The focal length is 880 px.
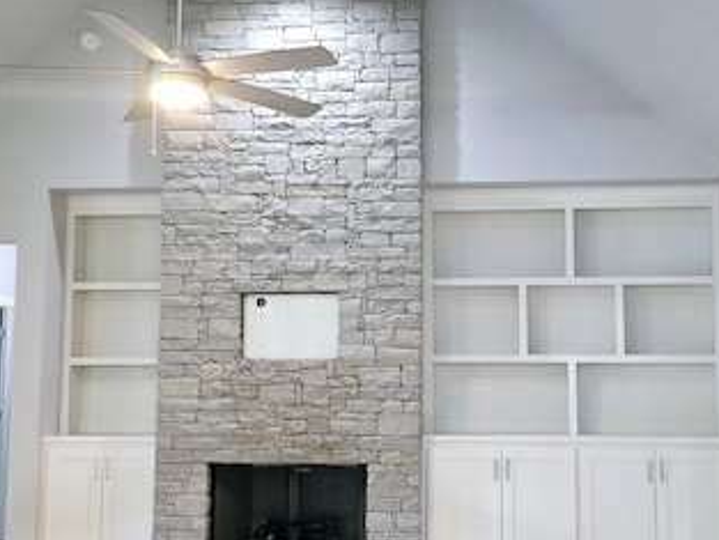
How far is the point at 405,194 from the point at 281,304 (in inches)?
41.5

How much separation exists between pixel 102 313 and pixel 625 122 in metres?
3.76

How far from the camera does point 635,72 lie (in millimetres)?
5105

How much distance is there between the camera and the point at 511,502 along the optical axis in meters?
5.46

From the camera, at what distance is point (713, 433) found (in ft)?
18.4

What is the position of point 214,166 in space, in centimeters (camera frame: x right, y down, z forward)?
(-92, -66, 574)

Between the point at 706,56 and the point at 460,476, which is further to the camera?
the point at 460,476

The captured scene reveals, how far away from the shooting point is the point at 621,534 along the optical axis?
5.35 m

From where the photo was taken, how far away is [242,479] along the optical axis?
5.85 metres

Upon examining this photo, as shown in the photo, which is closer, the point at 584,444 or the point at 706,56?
the point at 706,56

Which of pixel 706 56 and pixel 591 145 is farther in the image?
pixel 591 145

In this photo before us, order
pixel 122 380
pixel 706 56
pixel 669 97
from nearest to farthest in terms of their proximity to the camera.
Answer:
pixel 706 56 → pixel 669 97 → pixel 122 380

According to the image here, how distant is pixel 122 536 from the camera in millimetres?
5729

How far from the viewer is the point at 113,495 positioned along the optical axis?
576 cm

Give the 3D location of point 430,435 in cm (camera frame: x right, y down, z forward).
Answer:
(46, 107, 565)

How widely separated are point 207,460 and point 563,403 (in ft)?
7.68

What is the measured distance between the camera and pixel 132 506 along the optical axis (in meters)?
5.75

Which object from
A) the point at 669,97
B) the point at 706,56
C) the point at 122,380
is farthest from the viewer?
the point at 122,380

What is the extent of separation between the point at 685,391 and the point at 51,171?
14.5 feet

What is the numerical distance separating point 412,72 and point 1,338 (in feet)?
13.9

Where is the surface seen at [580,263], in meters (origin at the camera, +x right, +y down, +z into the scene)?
(1.50, -0.05, 5.92)

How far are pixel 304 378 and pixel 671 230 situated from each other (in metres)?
2.64

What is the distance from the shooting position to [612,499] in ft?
17.7
